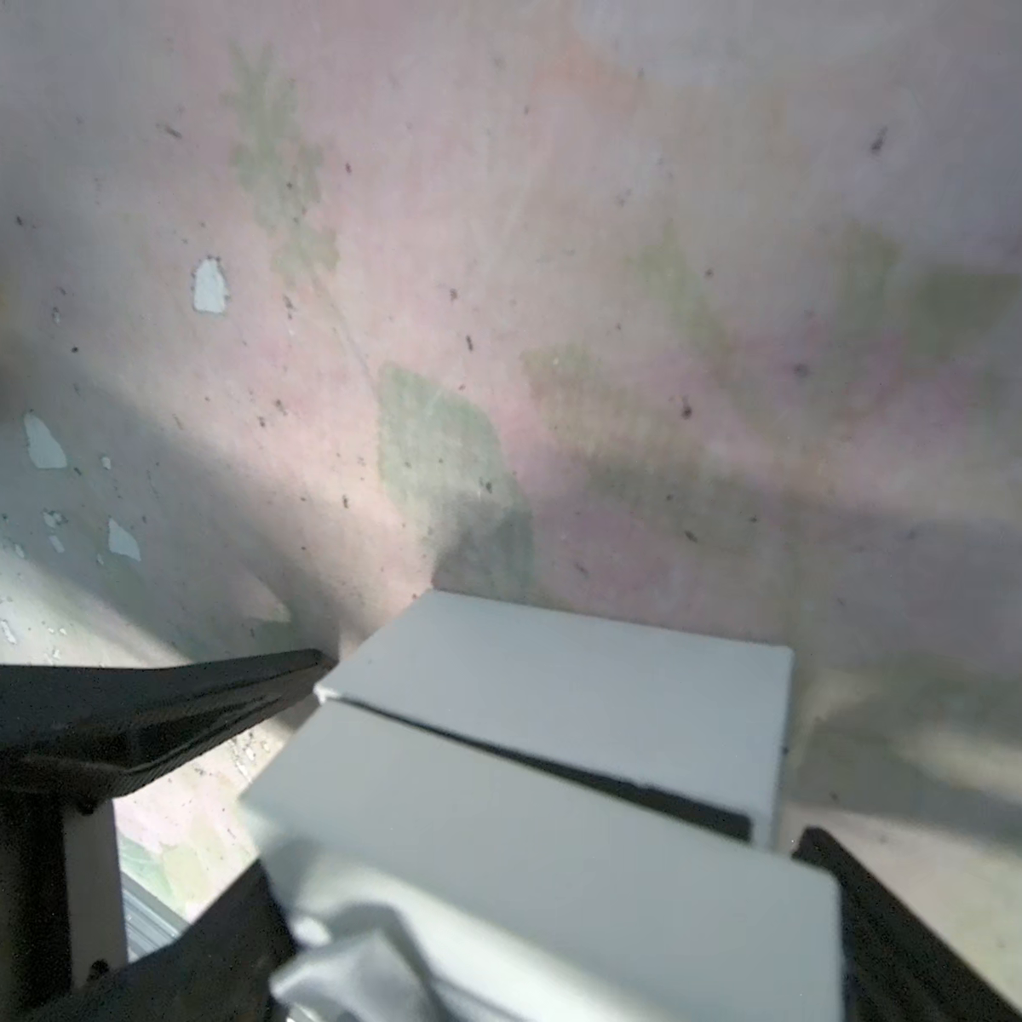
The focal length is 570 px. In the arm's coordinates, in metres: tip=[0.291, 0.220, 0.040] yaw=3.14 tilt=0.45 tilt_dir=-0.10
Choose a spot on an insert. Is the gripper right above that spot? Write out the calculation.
Insert: at (549, 869)
Spot straight below the gripper: (601, 736)
Offset right in the picture ≈ 0.010 m (measured parallel to the ground, though from here the point appears left of the landing spot)
Offset up in the picture ≈ 0.027 m (measured parallel to the ground, though from here the point appears below the landing spot)
Picture right, in the arm's axes = (cos(yaw), sin(yaw)) = (cos(3.14), sin(3.14)) = (-1.000, 0.002)
Picture up, in the arm's axes = (-sin(yaw), cos(yaw)) = (-0.002, -1.000)
Move = offset right × picture right + offset up × picture up = 0.010 × (-1.000, 0.002) + 0.027 × (-0.002, -1.000) = (-0.010, -0.027) m
Target = tip + move = (0.291, 0.220) + (-0.010, -0.027) = (0.281, 0.193) m
Length of the move = √((-0.010)² + (-0.027)²) = 0.029 m
Lined up (within 0.02 m)? 0.029 ≥ 0.02, so no
